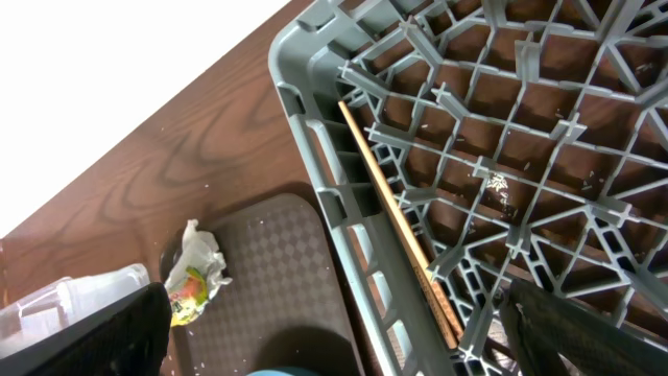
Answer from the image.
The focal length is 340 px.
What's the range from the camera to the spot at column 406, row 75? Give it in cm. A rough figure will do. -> The depth is 32cm.
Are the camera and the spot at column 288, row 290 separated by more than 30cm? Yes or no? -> Yes
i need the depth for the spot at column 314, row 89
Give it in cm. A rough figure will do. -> The spot at column 314, row 89 sits about 32cm away.
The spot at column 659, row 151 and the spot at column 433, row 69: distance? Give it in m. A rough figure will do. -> My estimate is 0.17m.
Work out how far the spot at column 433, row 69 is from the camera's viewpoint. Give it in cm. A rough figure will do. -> The camera is 29cm from the spot at column 433, row 69.
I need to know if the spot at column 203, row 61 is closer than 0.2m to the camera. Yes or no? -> No
